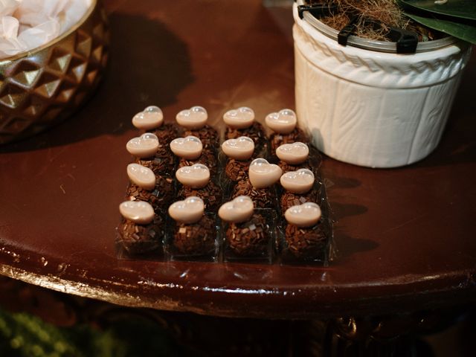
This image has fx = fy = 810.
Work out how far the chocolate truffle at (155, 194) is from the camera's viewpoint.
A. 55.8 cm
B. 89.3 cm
A
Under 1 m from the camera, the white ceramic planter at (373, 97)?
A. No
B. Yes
B
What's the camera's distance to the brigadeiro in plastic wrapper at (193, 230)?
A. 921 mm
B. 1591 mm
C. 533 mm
C
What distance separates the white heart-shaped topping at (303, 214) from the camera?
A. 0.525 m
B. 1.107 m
A
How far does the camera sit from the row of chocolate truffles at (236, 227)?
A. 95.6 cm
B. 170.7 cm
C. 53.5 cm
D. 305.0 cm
C
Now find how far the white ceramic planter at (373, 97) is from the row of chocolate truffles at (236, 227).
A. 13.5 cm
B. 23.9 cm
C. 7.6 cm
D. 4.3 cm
A
